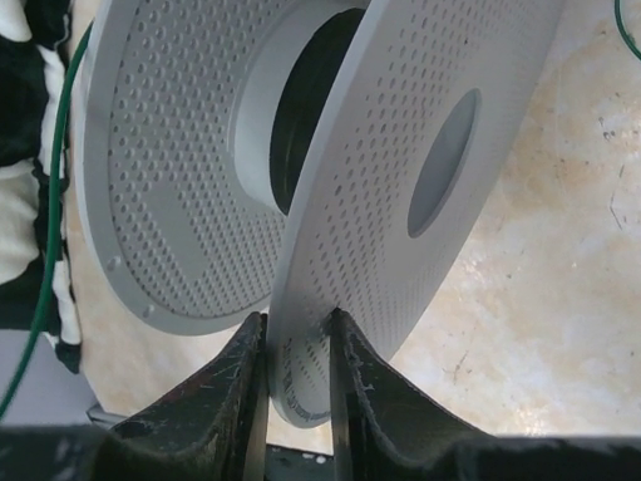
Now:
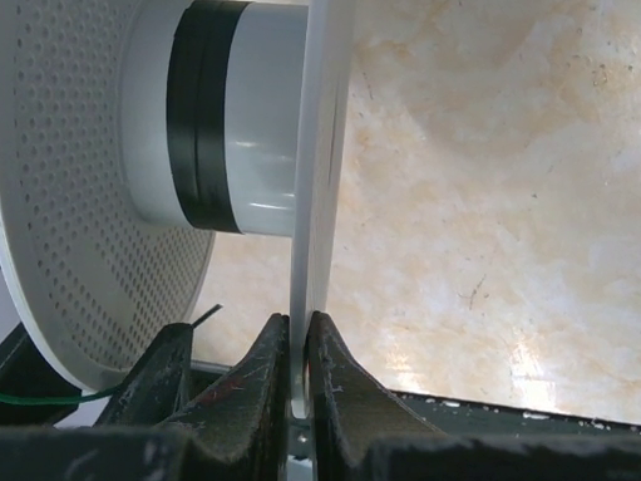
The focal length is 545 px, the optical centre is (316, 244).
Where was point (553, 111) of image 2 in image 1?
[522, 199]
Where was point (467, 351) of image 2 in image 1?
hidden
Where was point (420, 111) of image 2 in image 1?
hidden
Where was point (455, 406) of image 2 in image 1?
out of view
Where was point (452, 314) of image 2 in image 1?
[437, 389]
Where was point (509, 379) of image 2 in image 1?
hidden
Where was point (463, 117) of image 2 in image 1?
hidden
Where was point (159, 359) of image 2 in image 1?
moved
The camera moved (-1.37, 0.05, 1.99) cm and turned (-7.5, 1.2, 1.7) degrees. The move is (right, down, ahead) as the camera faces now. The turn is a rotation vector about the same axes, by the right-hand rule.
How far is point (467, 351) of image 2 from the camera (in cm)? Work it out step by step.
Same point in image 1: hidden, so can't triangulate
Depth by eye ≈ 37.3 cm
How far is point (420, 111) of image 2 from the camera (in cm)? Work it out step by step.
Same point in image 1: hidden, so can't triangulate
Depth by eye ≈ 29.9 cm
